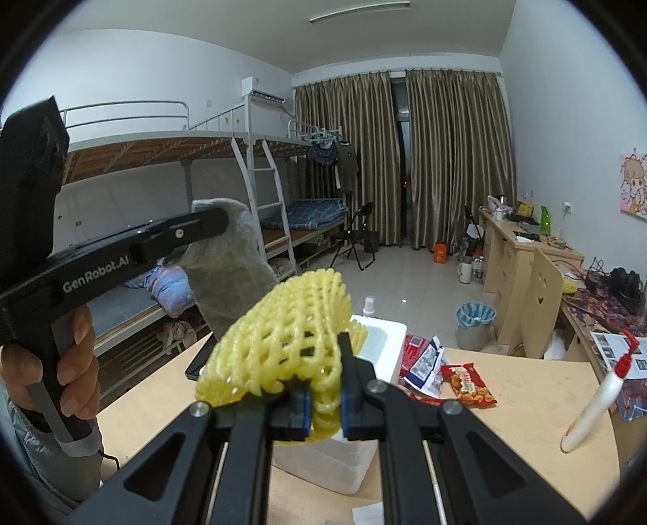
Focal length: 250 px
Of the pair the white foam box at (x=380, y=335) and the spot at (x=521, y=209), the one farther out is the spot at (x=521, y=209).
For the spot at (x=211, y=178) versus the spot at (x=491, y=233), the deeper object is the spot at (x=211, y=178).
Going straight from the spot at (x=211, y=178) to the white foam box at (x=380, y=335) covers 2.82 m.
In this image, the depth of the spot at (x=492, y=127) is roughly 2.26 m.
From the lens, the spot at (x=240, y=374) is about 0.06 m away.
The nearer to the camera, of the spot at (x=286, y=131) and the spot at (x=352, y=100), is the spot at (x=352, y=100).
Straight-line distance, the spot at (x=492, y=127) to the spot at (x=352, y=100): 2.04 m.
